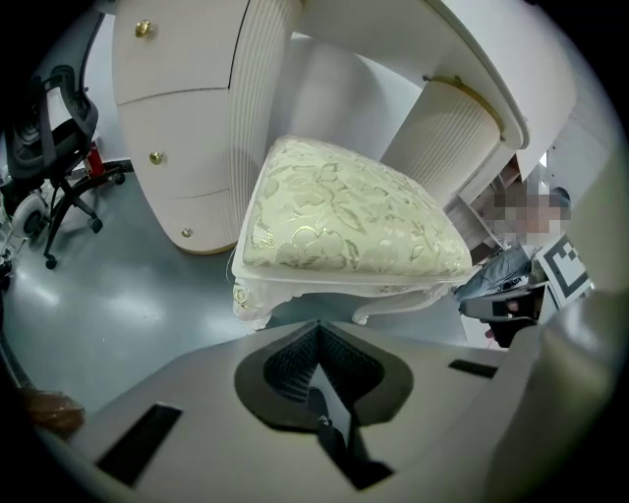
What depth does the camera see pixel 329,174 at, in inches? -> 5.4 inches
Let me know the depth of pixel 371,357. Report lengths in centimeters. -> 6.0 centimeters
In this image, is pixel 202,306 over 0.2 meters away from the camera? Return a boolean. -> true
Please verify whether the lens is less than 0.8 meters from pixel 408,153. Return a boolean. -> true
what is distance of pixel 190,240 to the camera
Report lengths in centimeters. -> 34.1 centimeters
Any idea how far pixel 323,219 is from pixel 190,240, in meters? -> 0.418 meters
